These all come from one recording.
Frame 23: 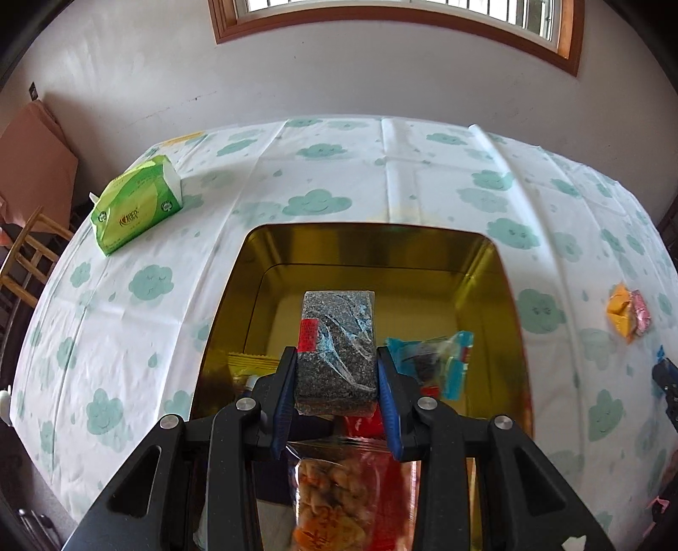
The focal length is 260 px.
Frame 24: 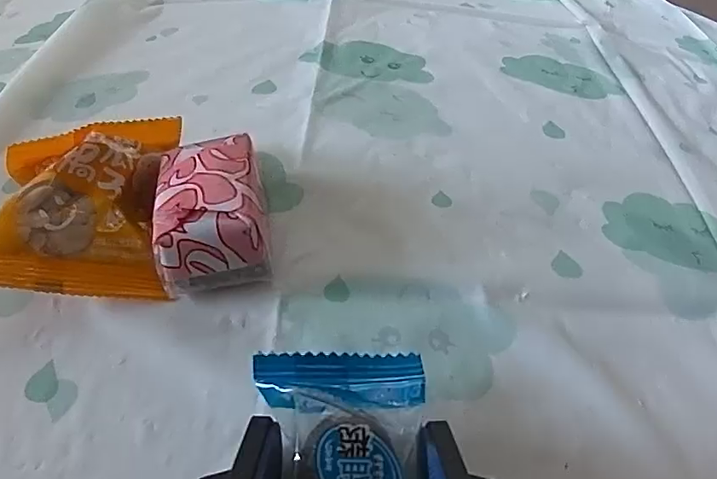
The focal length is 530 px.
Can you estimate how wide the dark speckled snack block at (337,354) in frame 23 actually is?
Just about 1.3 inches.

